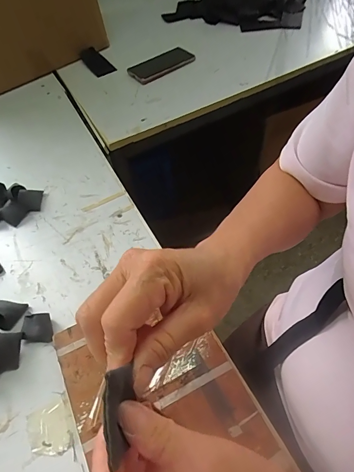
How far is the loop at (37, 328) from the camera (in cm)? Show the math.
Edge pixels: (21, 329), (53, 329)
Physical size parallel to the image plane: about 4.1 cm
Apparent size = 53 - 21 = 32 px
Focal length: about 330 px
Depth = focal length * physical size / apparent size = 330 * 4.1 / 32 = 42.3 cm
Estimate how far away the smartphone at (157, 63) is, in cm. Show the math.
Edge pixels: (133, 78), (192, 53)
Physical size parallel to the image plane: about 15.5 cm
Apparent size = sqrt((192 - 133)^2 + (78 - 53)^2) = 64 px
Depth = focal length * physical size / apparent size = 330 * 15.5 / 64 = 79.9 cm
